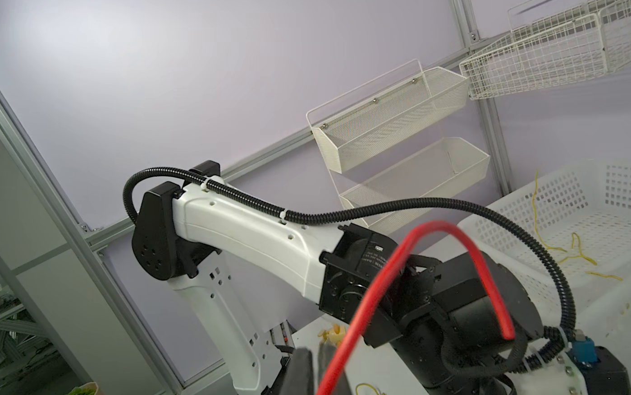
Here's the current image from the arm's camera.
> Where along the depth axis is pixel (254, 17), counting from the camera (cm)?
Looks like 65 centimetres.
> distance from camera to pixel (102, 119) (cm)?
Roughly 61 centimetres.
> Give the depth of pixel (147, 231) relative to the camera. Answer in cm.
That's 34 centimetres.
